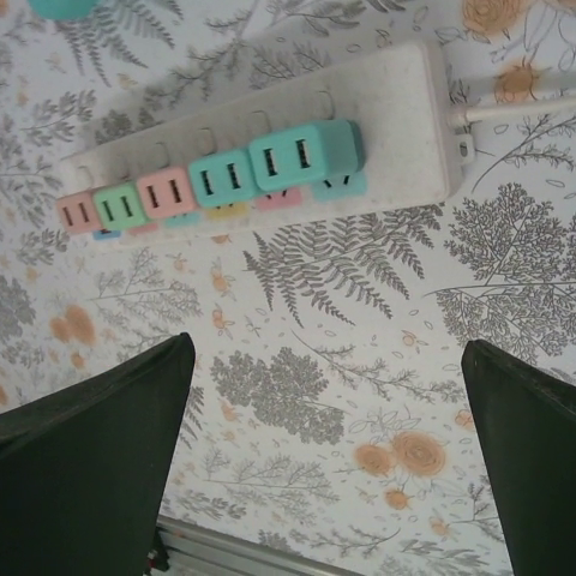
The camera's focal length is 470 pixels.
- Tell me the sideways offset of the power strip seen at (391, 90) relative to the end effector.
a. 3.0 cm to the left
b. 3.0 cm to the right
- b.
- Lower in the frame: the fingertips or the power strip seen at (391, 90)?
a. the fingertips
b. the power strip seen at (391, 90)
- a.
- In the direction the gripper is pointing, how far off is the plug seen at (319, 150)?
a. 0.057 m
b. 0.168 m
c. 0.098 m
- c.
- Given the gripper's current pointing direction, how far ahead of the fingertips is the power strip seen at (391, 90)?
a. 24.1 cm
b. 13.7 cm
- b.
